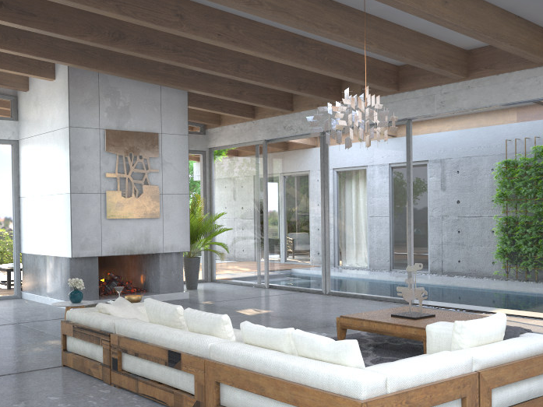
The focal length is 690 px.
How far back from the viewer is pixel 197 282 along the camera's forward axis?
41.6 ft

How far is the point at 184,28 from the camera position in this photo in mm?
7867

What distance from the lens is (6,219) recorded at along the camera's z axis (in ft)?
38.0

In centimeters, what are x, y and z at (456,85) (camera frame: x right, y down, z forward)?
(250, -160, 944)

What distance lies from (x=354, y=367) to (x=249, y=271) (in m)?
9.41

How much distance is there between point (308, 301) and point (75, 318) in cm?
518

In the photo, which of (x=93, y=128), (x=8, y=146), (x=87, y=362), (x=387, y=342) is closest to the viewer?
(x=87, y=362)

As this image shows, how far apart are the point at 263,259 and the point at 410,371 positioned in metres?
9.14

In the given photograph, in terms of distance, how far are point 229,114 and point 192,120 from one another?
3.44ft

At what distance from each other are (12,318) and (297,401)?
663cm

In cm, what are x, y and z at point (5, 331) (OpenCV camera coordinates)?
(-319, 154, 823)

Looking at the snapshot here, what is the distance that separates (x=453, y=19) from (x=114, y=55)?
16.2 ft

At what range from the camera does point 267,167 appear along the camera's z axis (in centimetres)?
1283

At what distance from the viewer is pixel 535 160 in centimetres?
1292

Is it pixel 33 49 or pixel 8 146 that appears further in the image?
pixel 8 146

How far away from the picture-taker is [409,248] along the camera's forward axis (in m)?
10.2

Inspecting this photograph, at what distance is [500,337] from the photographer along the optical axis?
14.8 ft

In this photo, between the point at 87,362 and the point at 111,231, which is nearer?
the point at 87,362

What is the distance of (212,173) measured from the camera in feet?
46.2

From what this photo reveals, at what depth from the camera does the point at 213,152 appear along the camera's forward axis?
46.0 feet

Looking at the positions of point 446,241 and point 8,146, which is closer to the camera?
point 8,146

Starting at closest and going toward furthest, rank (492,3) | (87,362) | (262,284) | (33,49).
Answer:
1. (87,362)
2. (492,3)
3. (33,49)
4. (262,284)

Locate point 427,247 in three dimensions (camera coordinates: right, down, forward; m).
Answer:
(3.42, 0.96, 15.19)
